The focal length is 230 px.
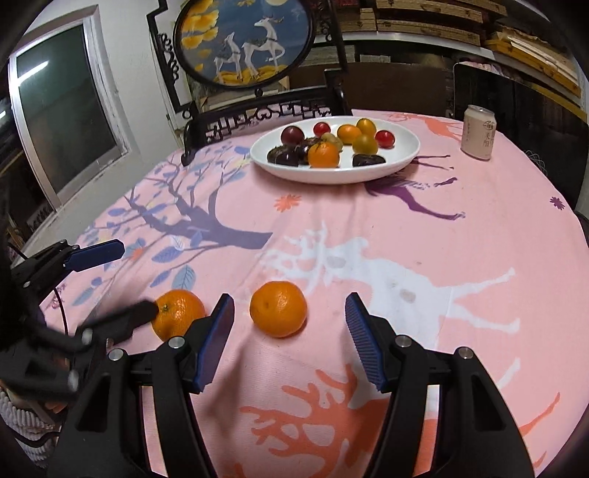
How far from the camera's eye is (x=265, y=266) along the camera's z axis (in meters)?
0.19

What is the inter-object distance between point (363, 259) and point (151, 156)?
1428 millimetres

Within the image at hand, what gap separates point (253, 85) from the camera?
404 millimetres

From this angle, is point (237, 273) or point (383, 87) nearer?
point (237, 273)

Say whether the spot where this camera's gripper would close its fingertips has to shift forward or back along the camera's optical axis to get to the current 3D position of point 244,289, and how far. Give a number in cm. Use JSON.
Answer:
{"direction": "forward", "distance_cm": 5.1}

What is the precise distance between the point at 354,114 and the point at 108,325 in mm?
608

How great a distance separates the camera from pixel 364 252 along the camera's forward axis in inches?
7.34

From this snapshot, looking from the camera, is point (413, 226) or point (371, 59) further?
point (371, 59)

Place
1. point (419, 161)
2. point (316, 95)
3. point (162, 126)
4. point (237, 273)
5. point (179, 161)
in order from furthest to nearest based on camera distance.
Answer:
point (162, 126) → point (179, 161) → point (316, 95) → point (419, 161) → point (237, 273)

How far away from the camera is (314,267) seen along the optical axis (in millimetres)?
185

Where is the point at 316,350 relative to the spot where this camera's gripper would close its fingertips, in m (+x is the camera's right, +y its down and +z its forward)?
(0.015, 0.035, 0.005)

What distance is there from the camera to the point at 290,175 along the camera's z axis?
251 mm

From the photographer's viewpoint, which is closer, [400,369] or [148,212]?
[400,369]

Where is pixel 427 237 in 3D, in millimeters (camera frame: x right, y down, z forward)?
(127, -2, 184)

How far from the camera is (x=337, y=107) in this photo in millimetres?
433

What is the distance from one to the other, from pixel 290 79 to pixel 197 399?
133.6cm

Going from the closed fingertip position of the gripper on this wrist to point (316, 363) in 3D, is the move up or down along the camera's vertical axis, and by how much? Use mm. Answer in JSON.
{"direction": "down", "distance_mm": 42}

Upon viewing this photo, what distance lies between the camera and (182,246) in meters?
0.24

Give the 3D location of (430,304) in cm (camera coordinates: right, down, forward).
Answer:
(10.2, 4.7, 13.8)

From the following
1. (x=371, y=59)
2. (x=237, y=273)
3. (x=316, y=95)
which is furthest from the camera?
(x=371, y=59)

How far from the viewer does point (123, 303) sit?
0.19 metres

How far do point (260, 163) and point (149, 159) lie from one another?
1.26 meters

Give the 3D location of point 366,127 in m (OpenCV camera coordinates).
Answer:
(0.126, -0.188, 0.331)

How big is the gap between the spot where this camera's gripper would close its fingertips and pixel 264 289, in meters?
0.03

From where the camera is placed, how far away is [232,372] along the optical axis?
0.13 metres

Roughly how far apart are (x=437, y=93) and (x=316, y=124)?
886 millimetres

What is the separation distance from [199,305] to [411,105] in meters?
1.18
